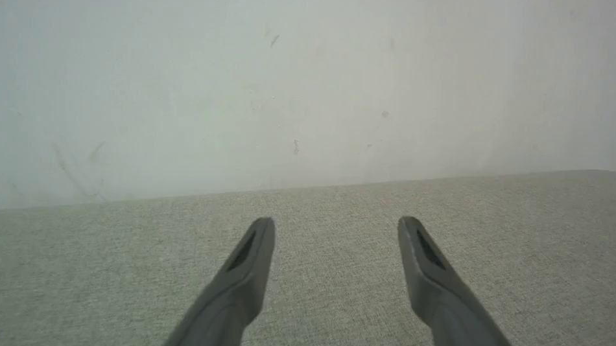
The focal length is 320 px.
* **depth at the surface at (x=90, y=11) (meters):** 0.322
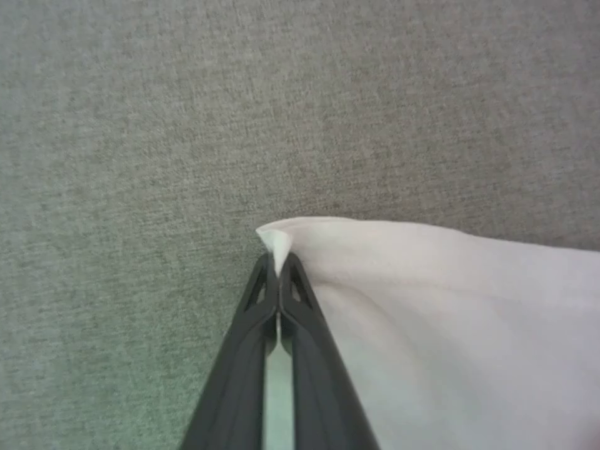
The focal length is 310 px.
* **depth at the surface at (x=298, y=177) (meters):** 0.111
